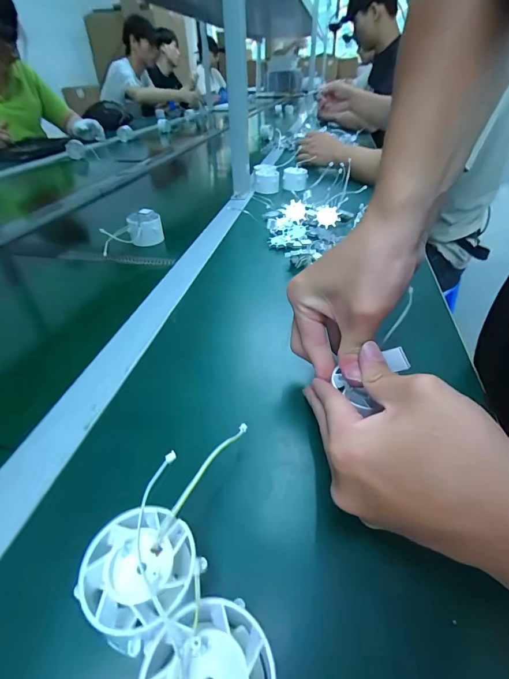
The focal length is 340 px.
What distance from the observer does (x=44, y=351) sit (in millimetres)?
844

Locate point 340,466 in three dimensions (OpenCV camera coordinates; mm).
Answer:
(44, 65, 173)

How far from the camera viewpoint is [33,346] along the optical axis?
0.825 metres

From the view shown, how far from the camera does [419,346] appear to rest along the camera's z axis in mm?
317

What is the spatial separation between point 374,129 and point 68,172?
1.126 m

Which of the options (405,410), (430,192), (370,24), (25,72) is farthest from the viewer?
(370,24)

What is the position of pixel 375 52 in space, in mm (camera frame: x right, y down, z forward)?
(518, -1227, 1454)

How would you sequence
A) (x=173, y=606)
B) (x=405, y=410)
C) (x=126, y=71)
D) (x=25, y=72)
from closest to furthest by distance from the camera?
(x=173, y=606)
(x=405, y=410)
(x=25, y=72)
(x=126, y=71)

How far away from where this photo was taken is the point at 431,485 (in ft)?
0.511

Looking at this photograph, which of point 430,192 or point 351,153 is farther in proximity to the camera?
point 351,153

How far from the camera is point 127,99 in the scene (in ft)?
6.310

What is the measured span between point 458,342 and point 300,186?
0.524 m

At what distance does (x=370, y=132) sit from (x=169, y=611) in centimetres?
157.8

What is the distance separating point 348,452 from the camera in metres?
0.171

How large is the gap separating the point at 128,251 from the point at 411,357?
1.415 ft

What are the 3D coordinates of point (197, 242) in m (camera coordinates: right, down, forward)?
(-0.086, -0.145, 0.510)

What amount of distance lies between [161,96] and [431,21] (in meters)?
2.134

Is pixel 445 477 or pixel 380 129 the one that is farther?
pixel 380 129

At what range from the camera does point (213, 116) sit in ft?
7.099

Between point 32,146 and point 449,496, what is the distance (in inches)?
59.87

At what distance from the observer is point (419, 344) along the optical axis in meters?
0.317

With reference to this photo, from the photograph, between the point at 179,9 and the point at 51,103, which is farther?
the point at 179,9

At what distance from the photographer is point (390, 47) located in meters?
1.456
